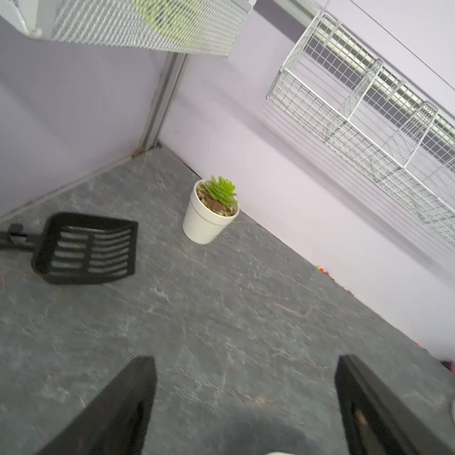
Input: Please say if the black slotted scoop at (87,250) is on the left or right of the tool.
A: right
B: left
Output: B
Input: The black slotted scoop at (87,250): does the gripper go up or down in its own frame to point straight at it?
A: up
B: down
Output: B
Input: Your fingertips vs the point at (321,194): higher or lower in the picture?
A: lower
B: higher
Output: A
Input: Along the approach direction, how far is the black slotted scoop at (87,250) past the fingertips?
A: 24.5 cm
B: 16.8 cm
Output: A
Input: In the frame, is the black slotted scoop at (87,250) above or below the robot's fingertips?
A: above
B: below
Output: A
